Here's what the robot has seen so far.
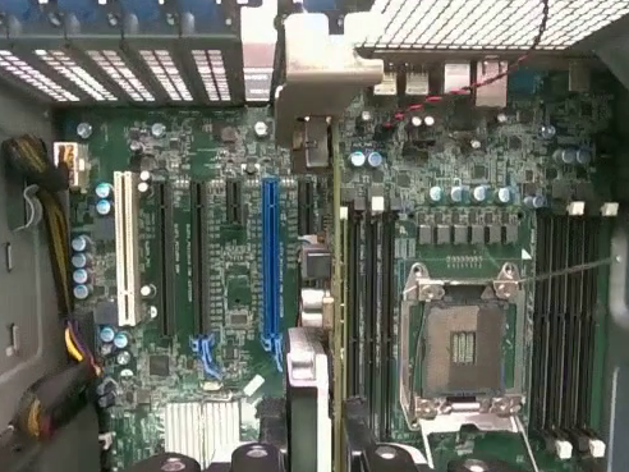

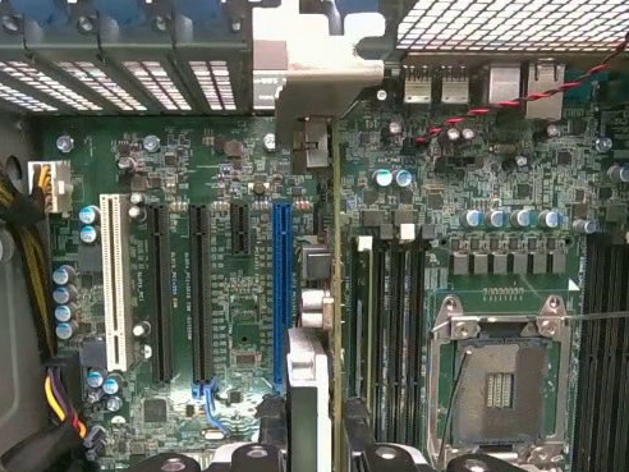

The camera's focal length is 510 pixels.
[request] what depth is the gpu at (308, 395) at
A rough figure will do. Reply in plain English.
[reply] Around 13 cm.
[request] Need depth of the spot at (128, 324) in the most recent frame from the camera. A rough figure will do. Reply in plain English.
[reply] It's roughly 24 cm from the lens.
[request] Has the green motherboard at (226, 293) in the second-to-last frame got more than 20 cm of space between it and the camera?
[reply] yes
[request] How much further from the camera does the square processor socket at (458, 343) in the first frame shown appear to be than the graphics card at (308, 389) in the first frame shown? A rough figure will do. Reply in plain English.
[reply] By about 17 cm.
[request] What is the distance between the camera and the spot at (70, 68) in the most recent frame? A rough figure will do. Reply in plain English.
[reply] I'd estimate 16 cm.
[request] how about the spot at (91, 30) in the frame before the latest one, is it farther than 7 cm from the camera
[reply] yes
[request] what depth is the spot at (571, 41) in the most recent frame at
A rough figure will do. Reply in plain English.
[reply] It's about 21 cm away.
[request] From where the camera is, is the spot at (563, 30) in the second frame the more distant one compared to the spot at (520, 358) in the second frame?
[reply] no
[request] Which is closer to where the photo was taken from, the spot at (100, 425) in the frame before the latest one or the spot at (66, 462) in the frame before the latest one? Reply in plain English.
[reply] The spot at (66, 462) in the frame before the latest one is nearer the lens.
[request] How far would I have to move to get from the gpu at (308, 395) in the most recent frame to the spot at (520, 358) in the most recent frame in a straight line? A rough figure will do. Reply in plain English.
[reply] I'd say 18 cm.
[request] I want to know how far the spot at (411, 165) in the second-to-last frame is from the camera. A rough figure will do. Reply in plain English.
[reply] The camera is 30 cm from the spot at (411, 165) in the second-to-last frame.
